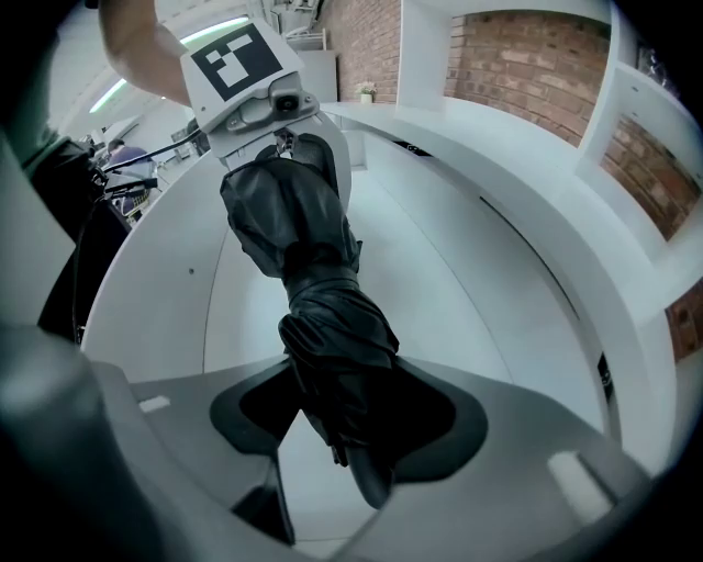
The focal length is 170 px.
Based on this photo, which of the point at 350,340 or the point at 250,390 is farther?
the point at 350,340

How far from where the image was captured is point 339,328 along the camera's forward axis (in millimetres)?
96

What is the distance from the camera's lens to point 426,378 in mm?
72

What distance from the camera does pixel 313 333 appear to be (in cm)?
9.5

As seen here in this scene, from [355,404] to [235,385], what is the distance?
6.3 centimetres

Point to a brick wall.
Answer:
[516, 56]

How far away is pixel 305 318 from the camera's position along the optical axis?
9.9cm

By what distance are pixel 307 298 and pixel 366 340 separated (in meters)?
0.047

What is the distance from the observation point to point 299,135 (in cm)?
11.6

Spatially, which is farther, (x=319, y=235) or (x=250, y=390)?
(x=319, y=235)

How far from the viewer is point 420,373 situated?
3.03 inches

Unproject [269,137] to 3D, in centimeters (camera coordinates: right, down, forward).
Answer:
(-7.1, -12.1, 10.7)

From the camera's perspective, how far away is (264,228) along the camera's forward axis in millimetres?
109

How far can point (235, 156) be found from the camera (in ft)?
0.333

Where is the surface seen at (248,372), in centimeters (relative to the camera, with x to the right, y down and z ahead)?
(-5.6, 5.0, 7.3)

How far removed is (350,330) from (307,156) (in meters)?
0.164

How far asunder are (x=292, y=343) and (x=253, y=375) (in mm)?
30
